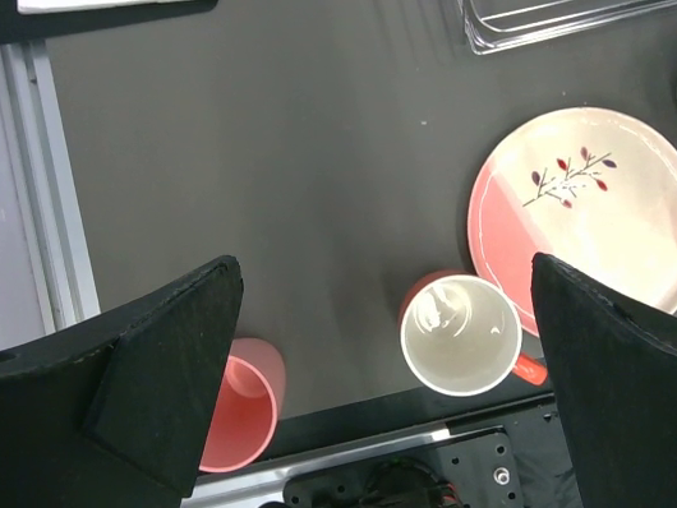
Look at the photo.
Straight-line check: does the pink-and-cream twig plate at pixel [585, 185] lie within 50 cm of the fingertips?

Yes

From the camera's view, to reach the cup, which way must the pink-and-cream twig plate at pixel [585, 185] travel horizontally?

Left

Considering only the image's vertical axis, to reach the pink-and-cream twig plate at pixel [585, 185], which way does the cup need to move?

Up

